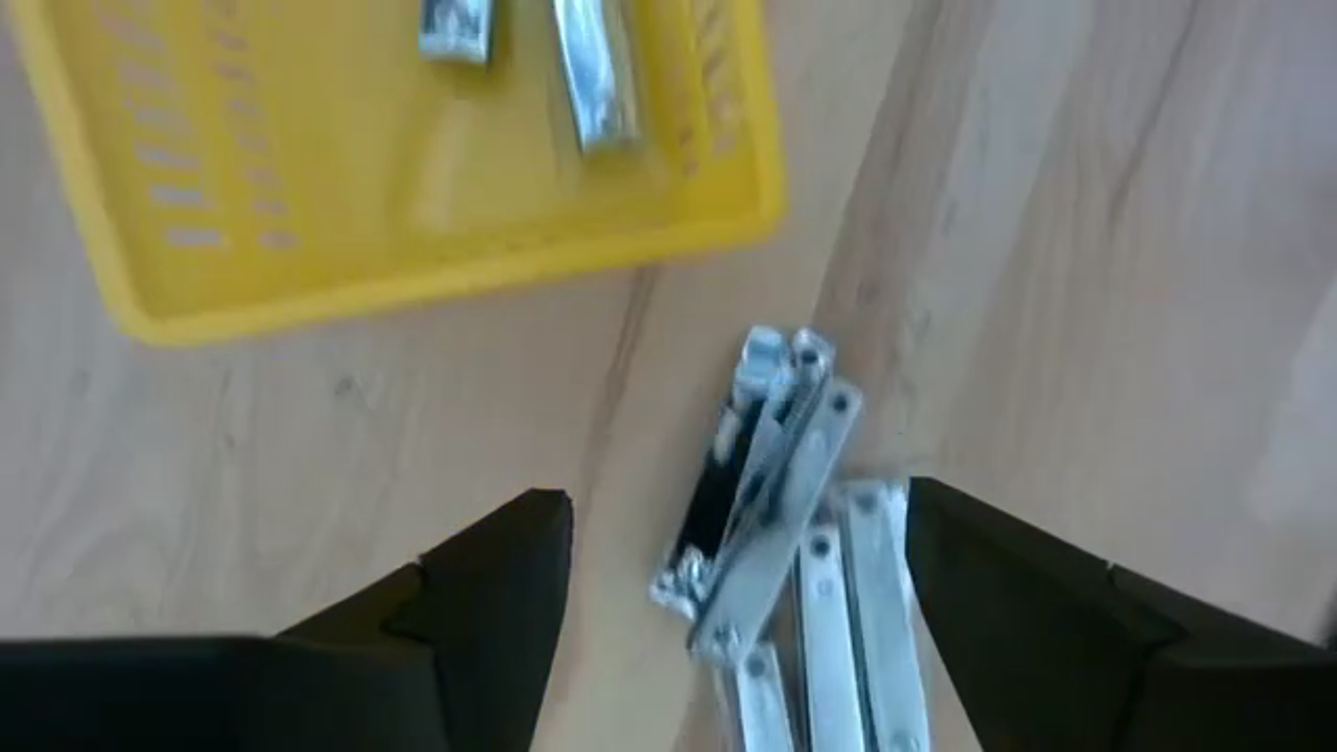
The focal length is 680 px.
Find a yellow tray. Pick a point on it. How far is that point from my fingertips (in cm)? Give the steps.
Where the fingertips would meet: pixel (736, 501), depth ≈ 11.0 cm
Yellow tray: pixel (400, 232), depth ≈ 16.0 cm
Forward = object depth - fingertip depth = 16.0 - 11.0 = 5.0 cm
Right of the fingertips ≈ -7.5 cm
Down from the fingertips ≈ -5.5 cm
Straight-line distance = √(forward² + right² + down²) = √(5.0² + (-7.5)² + (-5.5)²) = 10.6 cm
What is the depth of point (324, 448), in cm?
16.8
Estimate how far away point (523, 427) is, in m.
0.173
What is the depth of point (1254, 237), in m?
0.187
